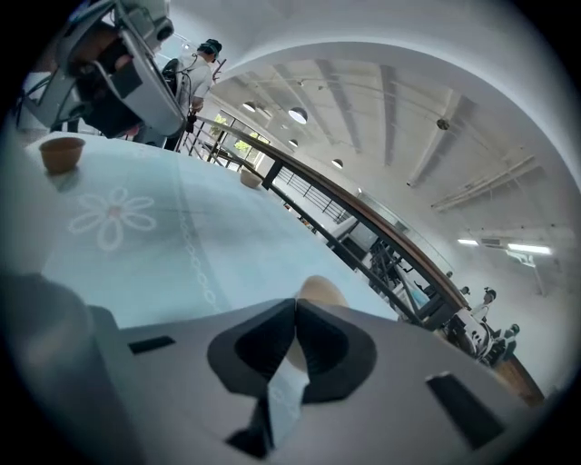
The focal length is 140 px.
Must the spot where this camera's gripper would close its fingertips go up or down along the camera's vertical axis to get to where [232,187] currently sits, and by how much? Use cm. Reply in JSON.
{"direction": "up", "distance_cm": 22.4}

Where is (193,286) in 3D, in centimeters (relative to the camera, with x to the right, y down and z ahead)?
(-13.4, 7.3, 14.9)

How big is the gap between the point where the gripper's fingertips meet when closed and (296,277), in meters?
0.195

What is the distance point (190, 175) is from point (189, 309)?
1.385 ft

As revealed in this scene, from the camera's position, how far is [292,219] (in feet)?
1.977

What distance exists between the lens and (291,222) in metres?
0.562

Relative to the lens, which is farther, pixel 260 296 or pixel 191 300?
pixel 260 296

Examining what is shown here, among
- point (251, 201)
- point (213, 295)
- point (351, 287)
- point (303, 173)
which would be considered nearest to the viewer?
point (213, 295)

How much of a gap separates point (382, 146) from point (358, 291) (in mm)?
5592

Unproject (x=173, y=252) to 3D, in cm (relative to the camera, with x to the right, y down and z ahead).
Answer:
(-18.1, 3.2, 16.4)

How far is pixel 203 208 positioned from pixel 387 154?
6.183 m

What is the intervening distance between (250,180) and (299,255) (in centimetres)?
43.3

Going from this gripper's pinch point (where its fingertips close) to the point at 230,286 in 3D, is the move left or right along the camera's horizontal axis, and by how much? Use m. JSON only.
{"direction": "left", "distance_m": 0.090}

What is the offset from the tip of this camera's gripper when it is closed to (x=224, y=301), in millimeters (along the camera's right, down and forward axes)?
(-89, 41, 56)

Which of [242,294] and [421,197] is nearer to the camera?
[242,294]

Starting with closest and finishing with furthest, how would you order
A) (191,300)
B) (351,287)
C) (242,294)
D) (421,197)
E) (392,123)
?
(191,300) → (242,294) → (351,287) → (392,123) → (421,197)

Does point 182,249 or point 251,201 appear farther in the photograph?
point 251,201

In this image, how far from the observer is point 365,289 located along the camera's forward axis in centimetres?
45.2

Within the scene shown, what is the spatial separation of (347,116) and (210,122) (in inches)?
169.46

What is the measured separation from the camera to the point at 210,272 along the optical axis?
0.183 m

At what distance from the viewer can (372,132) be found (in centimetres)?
371.9

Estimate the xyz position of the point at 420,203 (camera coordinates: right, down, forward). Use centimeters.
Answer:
(505.2, -111.2, 432.9)

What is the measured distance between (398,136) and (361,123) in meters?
1.333

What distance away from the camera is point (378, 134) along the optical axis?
3645mm

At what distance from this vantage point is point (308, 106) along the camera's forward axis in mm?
4071

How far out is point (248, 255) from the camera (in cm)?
26.2

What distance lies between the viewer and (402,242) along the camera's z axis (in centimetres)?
50.4
